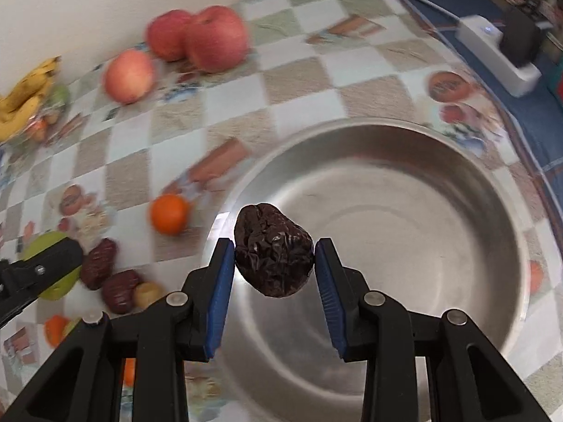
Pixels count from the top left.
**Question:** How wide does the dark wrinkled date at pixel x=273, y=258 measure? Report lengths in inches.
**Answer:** It's about 1.6 in across.

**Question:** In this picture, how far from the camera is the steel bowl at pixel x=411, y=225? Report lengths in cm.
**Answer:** It's 19.1 cm away.

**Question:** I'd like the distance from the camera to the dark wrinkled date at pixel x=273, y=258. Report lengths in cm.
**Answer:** 11.3 cm, roughly.

